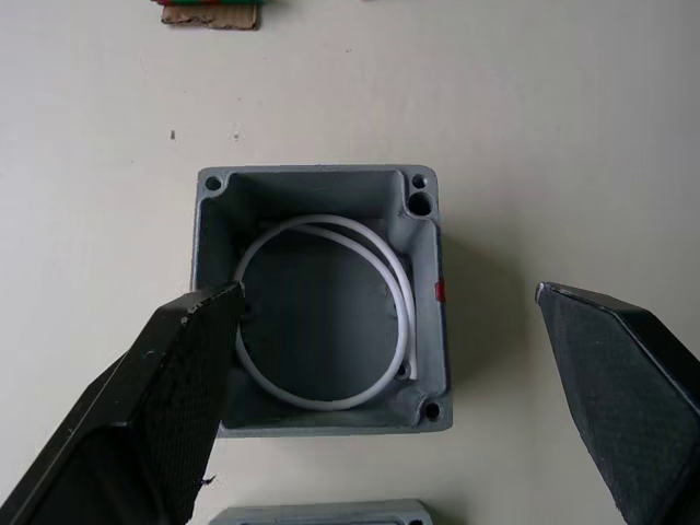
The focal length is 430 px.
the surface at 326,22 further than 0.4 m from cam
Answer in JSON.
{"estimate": false}
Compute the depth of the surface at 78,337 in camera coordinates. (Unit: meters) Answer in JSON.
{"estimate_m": 0.157}
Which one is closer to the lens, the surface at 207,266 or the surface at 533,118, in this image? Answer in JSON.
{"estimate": "surface at 207,266"}
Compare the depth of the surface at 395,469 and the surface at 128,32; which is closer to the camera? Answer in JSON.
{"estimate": "surface at 395,469"}
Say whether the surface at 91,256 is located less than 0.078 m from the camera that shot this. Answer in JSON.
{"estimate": false}
